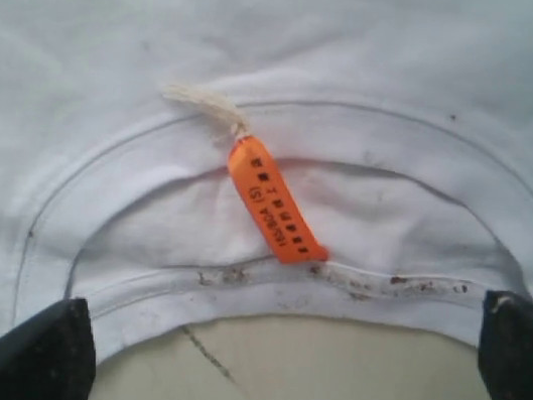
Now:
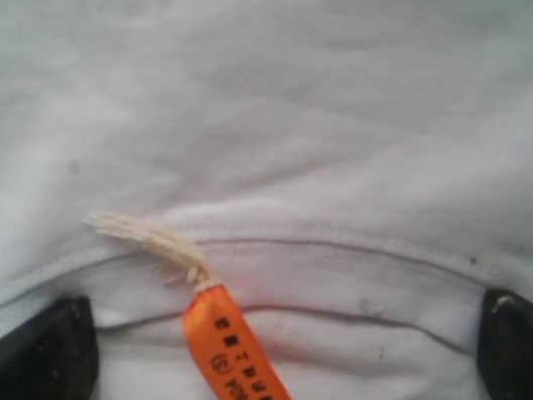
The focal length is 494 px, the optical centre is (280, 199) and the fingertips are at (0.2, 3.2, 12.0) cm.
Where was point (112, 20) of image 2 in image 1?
out of view
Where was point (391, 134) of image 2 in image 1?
[384, 10]
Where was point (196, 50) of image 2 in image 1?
out of view
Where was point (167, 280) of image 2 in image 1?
[216, 139]
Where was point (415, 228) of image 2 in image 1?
[406, 89]
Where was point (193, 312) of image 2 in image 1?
[235, 154]
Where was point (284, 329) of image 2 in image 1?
[307, 177]
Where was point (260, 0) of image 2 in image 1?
out of view
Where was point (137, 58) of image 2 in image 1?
out of view
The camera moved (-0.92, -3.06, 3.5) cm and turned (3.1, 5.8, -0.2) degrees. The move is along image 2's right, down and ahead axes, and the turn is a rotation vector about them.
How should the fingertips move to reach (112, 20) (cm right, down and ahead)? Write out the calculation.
Same point in image 1: out of view, so can't triangulate
Depth by eye: about 10.2 cm
Right of the camera = (x - centre x) * depth / focal length = (112 - 280) * 10.2 / 494 = -3.5 cm
Down from the camera = (y - centre y) * depth / focal length = (20 - 199) * 10.2 / 494 = -3.7 cm
From the fingertips = (right, down, depth) - fingertips = (-3.5, -3.7, 10.2) - (0.2, 3.2, 12.0) = (-3.7, -6.9, -1.8) cm
Would the fingertips close on that exact spot? no
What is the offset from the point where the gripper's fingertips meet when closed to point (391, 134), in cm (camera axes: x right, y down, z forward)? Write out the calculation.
Same point in image 1: (384, 10)
Lens distortion: small
With the camera's turn undone = (384, 10) rotated by (-3.1, -5.8, 0.2) degrees = (332, 43)
Shift in y = 43 - 134 = -91 px
Pixels from centre = 43 - 199 = -156 px
Depth = (focal length * move down - pixels from centre * move ahead) / shift = (494 * (-3.06) - (-156) * 3.5) / (-91) = (-1511.64 - (-546)) / (-91) = -965.64 / (-91) = 10.6 cm
Right of the camera = (x - centre x) * depth / focal length = (391 - 280) * 10.6 / 494 = 2.4 cm
Down from the camera = (y - centre y) * depth / focal length = (134 - 199) * 10.6 / 494 = -1.4 cm
From the fingertips = (right, down, depth) - fingertips = (2.4, -1.4, 10.6) - (0.2, 3.2, 12.0) = (2.2, -4.6, -1.4) cm
Would the fingertips close on that exact spot? no
